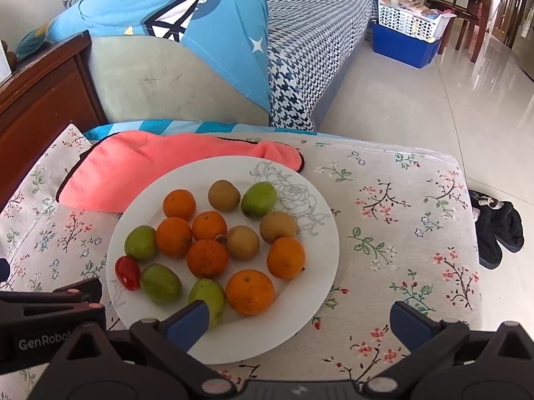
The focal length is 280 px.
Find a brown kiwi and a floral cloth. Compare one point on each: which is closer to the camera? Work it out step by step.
Brown kiwi: at (276, 224), depth: about 22.3 cm
Floral cloth: at (400, 209), depth: about 27.3 cm
Depths: 22.3 < 27.3
Closer to the camera: brown kiwi
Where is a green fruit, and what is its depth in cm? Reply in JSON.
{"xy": [161, 282], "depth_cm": 19.1}
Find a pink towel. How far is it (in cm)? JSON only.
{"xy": [123, 164], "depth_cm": 26.9}
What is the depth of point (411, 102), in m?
1.057
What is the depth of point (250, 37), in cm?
27.3
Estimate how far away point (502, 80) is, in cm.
151.8
